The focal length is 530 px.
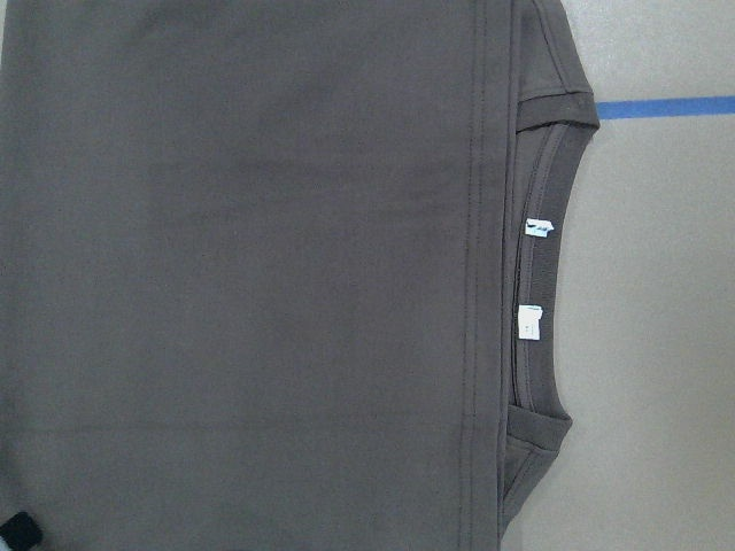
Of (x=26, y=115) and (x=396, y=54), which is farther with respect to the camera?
(x=26, y=115)

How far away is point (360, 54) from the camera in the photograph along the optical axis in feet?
1.036

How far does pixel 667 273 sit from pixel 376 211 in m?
0.167

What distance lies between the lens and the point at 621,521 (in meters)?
0.295

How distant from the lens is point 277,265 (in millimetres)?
320

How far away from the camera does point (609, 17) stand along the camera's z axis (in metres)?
0.301

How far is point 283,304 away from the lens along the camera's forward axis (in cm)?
31.9

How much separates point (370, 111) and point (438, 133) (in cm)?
4.2

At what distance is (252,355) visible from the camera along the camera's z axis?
0.320 metres

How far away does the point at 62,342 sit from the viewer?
0.336 meters

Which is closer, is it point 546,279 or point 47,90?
point 546,279

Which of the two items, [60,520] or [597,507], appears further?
[60,520]

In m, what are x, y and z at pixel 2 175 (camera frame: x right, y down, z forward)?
(-0.236, -0.064, 0.341)

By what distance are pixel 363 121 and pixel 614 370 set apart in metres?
0.203

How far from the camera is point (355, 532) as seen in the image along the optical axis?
0.309m

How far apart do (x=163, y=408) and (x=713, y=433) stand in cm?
31.7

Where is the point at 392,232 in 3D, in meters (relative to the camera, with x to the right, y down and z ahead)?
(0.014, -0.024, 0.311)

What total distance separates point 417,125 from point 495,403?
166 mm

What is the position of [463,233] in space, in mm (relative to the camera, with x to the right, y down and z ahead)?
(54, -23, 306)

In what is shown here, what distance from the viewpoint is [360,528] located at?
0.309 m

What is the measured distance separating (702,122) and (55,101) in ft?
1.276
